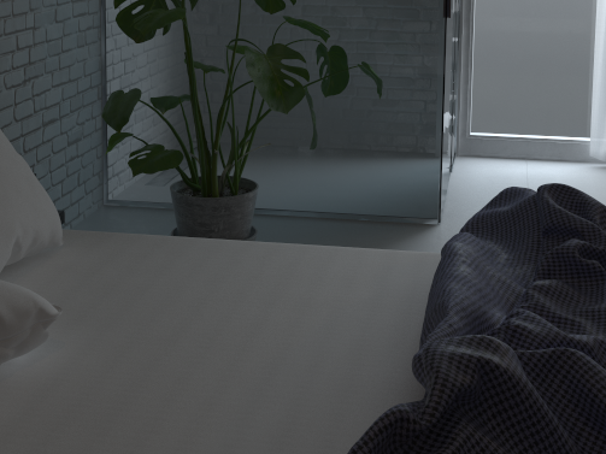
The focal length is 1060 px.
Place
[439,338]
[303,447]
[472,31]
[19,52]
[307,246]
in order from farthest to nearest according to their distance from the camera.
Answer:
[472,31], [19,52], [307,246], [303,447], [439,338]

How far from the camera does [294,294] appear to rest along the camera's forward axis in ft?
7.66

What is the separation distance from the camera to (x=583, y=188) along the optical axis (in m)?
4.82

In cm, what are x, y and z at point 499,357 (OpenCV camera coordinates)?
(26, 17, 146)

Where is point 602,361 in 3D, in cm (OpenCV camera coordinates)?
(49, 22, 177)

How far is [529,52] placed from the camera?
5.25m

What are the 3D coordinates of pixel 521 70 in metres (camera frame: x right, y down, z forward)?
(1.10, -0.78, 5.28)

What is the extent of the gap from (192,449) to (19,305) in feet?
1.47

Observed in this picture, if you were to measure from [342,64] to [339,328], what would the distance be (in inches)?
72.6

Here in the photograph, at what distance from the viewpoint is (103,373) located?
77.5 inches

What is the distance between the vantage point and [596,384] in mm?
1562

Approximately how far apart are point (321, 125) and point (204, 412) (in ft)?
8.37

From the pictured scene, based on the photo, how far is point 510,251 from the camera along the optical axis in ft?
7.42

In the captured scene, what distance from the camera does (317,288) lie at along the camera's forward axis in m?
2.37

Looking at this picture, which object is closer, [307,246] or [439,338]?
[439,338]

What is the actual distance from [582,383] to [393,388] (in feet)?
1.37

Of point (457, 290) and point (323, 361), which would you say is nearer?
point (457, 290)

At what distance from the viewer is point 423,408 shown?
1.37 m

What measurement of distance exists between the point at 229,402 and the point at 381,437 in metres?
0.56

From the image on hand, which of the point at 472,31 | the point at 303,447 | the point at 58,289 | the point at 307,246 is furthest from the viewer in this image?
the point at 472,31

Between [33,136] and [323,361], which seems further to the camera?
[33,136]

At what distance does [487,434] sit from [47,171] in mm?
2829

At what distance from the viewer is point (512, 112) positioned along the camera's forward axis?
5.35 m
